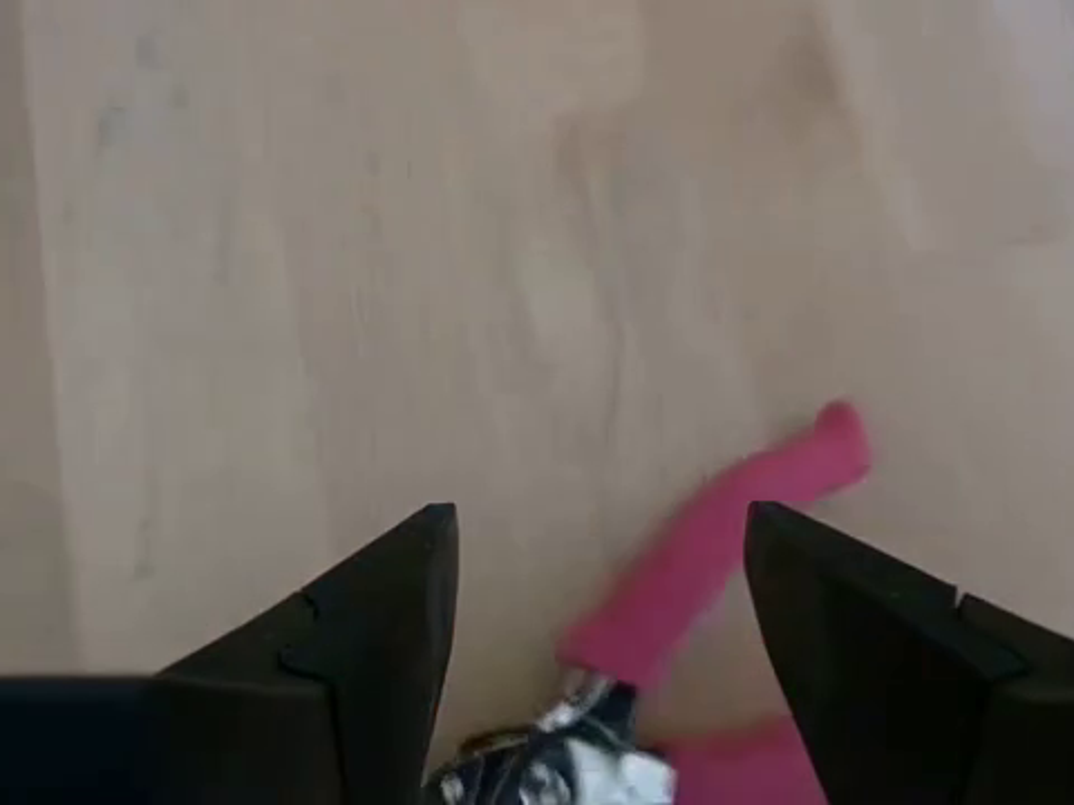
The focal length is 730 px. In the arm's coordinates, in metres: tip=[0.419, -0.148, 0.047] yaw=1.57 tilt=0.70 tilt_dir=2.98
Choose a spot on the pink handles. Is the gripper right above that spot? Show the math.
Pink handles: at (721, 557)
Spot straight below the gripper: (553, 562)
Offset right in the image ~ 0.032 m
Offset up in the image ~ 0.000 m
Image right, in the arm's axes = (cos(yaw), sin(yaw)) = (cos(1.57), sin(1.57)) = (0.001, 1.000)
Image up, in the arm's axes = (-sin(yaw), cos(yaw)) = (-1.000, 0.001)
Move = offset right * image right + offset up * image up = 0.032 * (0.001, 1.000) + 0.000 * (-1.000, 0.001) = (0.000, 0.032) m
New position = tip + move = (0.419, -0.148) + (0.000, 0.032) = (0.419, -0.116) m
Length of the move = sqrt(0.000**2 + 0.032**2) = 0.032 m
Lined up (within 0.02 m)? 0.032 >= 0.02, so no
